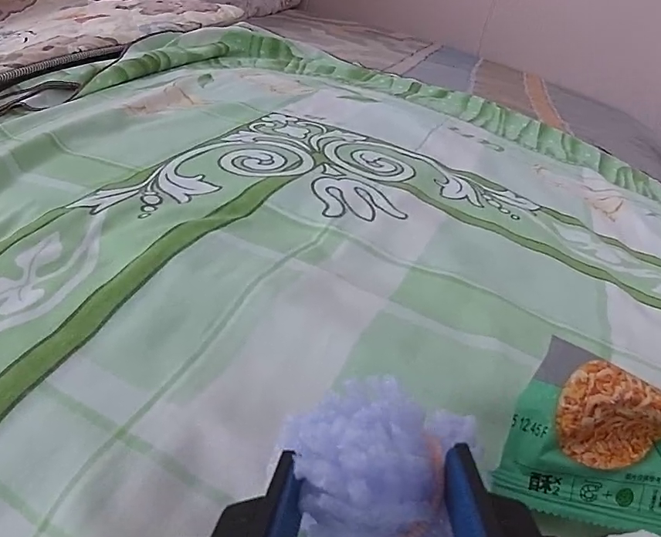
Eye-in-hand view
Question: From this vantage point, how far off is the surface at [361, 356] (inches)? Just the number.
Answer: 7.6

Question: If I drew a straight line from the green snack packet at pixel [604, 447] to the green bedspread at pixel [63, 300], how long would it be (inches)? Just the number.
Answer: 8.9

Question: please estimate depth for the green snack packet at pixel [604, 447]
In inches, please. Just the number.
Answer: 5.0

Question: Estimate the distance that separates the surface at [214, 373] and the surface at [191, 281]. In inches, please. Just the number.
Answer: 2.3

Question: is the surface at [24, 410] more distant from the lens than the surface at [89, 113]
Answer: No.

